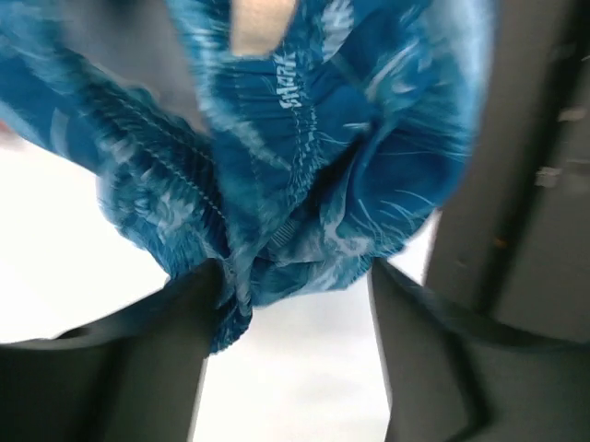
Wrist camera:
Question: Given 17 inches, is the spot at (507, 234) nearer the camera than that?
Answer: yep

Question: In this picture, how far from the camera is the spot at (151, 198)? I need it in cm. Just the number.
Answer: 15.1

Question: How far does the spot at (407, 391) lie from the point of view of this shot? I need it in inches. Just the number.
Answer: 3.9

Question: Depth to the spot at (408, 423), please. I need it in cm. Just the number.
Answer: 9.8

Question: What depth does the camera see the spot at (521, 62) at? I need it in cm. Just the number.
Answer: 14.9

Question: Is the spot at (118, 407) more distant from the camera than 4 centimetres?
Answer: yep

